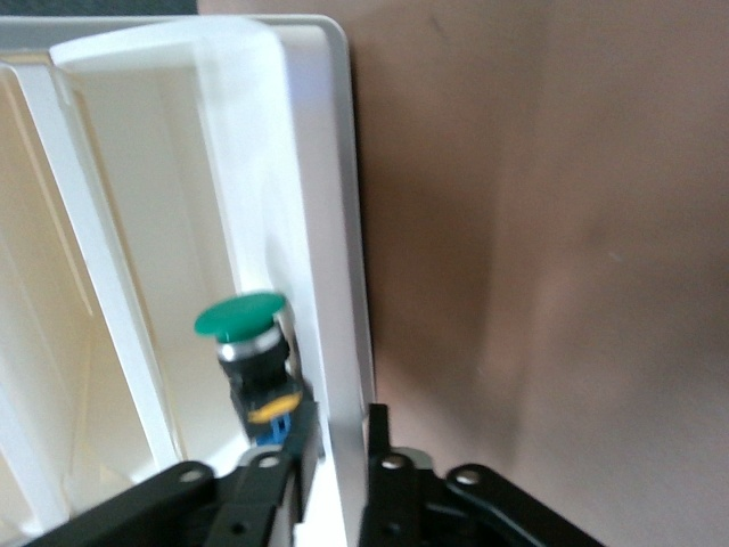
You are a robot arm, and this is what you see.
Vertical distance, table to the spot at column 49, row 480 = 212 mm.
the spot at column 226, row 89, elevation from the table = 74 mm.
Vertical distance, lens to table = 129 mm.
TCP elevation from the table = 83 mm.
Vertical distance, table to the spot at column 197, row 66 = 83 mm.
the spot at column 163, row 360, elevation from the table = 137 mm.
